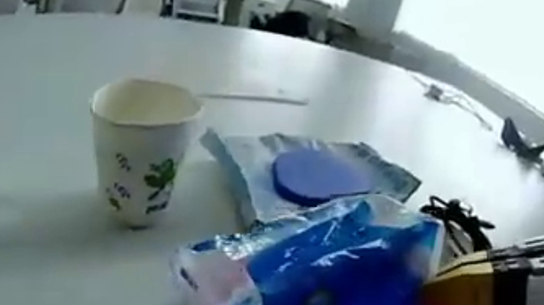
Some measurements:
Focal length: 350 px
**Question:** the paper cup, width
I need it in centimeters. Format: JSON
**Answer:** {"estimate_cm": 5.5}

**Question:** What's the range from the camera to the crumpled blue plastic bag, in centimeters? Format: JSON
**Answer:** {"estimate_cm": 14.5}

**Question:** What depth would a depth sensor at the camera report for the paper cup, in centimeters? Format: JSON
**Answer:** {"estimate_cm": 18.2}

